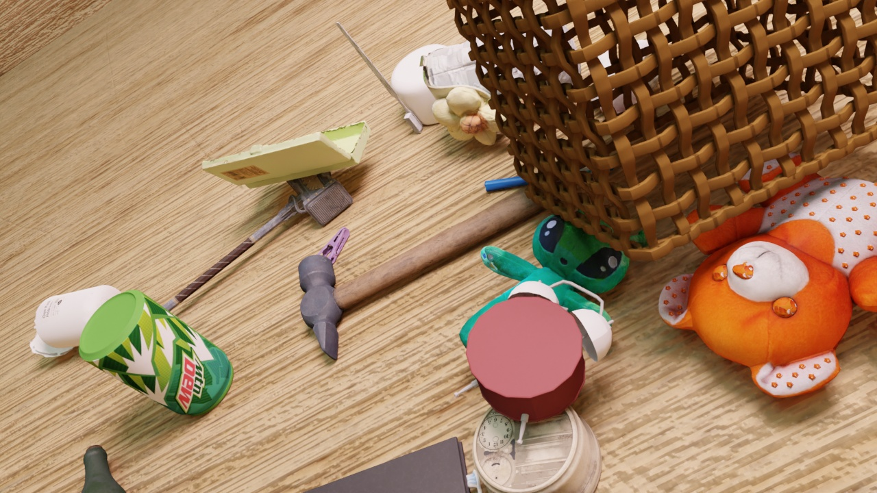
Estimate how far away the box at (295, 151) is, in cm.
80.0
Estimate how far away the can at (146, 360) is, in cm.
66.9
